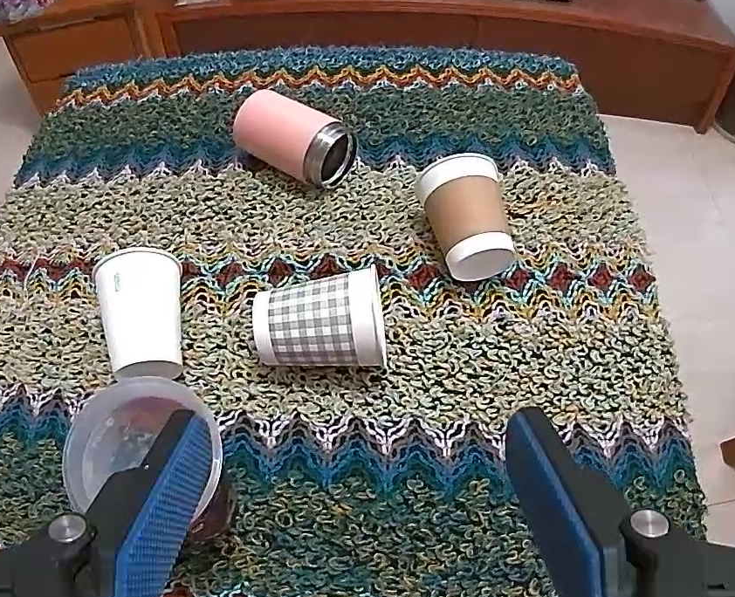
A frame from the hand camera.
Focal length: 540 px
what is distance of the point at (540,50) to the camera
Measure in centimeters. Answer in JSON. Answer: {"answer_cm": 132.9}
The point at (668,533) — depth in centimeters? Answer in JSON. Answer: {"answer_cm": 7.2}
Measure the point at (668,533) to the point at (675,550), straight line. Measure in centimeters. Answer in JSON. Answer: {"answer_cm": 0.4}
